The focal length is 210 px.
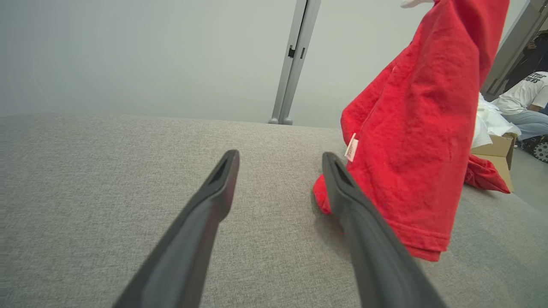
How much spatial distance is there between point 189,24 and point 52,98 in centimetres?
41.6

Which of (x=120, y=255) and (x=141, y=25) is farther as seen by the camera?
(x=141, y=25)

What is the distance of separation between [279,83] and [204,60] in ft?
0.823

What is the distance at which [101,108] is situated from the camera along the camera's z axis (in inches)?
23.03

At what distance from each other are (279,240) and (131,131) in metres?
0.278

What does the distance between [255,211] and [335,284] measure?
10.6 cm

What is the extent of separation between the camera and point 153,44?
0.539 meters

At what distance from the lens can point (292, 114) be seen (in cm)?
81.1

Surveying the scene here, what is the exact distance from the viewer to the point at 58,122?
29.9cm

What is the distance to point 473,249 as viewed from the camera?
10.44 inches

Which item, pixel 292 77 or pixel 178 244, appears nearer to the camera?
pixel 178 244

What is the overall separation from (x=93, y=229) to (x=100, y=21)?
0.535 metres

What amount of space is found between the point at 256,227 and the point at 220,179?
15.0cm

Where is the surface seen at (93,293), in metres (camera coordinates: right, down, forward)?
(-0.134, 0.107, 0.146)

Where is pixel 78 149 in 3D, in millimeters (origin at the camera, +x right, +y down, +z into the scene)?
(-253, 0, 261)

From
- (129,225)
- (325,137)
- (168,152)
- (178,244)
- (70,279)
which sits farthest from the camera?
(325,137)

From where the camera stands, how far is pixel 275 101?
75.6cm

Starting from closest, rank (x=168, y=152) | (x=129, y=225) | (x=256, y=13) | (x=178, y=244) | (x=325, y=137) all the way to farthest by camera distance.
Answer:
(x=178, y=244) → (x=129, y=225) → (x=168, y=152) → (x=325, y=137) → (x=256, y=13)

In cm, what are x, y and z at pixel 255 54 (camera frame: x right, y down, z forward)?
(-5.9, -29.2, 64.3)

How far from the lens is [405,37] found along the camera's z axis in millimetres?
760

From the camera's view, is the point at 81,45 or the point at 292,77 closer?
the point at 81,45

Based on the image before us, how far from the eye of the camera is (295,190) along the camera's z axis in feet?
0.920

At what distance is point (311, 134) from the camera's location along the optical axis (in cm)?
43.0
